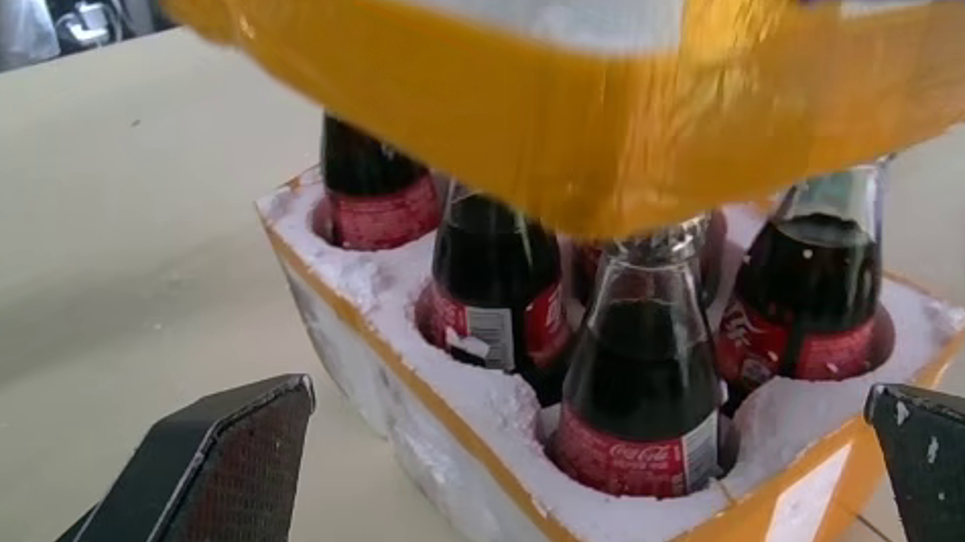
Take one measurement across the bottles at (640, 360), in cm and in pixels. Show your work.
Physical size ≈ 4.3 cm
Endpoints: (569, 367), (714, 354)
Size in pixels = √((714 − 569)² + (367 − 354)²) = 146 px
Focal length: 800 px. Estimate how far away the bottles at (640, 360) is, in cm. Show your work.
Distance = focal length × physical size ÷ size in pixels = 800 × 4.3 ÷ 146 = 23.6 cm
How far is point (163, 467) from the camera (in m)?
0.069
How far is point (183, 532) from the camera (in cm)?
6.4
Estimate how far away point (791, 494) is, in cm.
25.4
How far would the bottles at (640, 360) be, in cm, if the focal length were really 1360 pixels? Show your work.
Distance = focal length × physical size ÷ size in pixels = 1360 × 4.3 ÷ 146 = 40.1 cm
